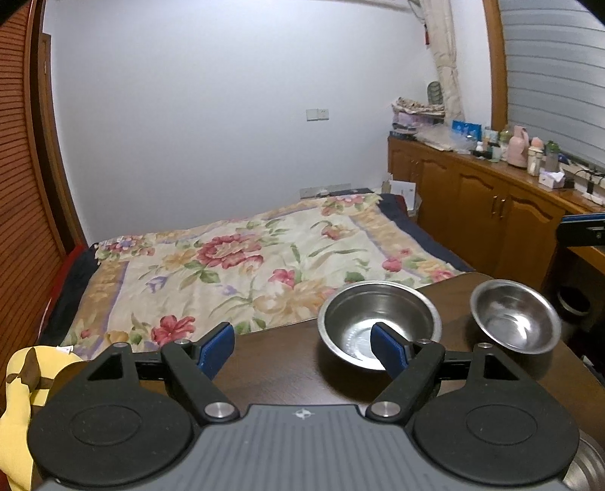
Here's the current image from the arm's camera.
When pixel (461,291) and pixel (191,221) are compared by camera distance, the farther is pixel (191,221).
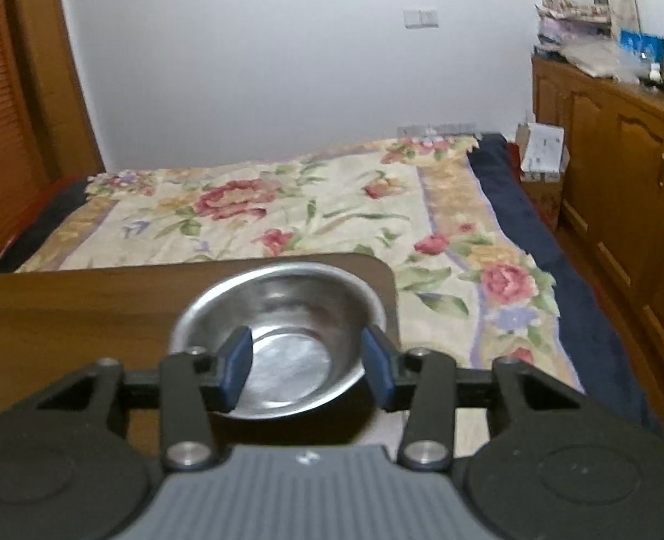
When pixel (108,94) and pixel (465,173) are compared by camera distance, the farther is pixel (108,94).
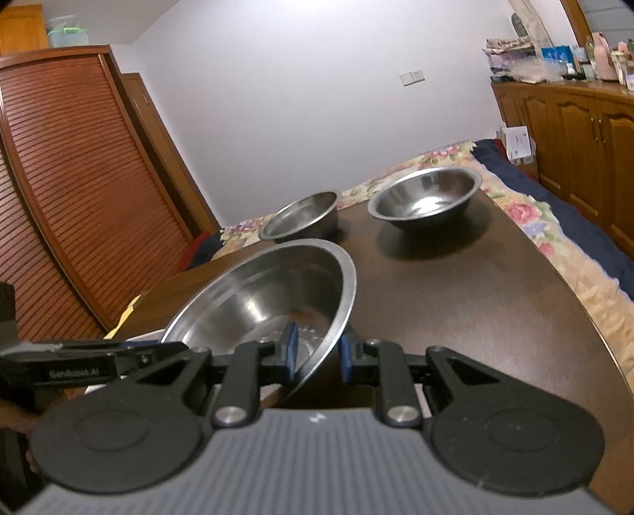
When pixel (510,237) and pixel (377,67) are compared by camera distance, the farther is pixel (377,67).
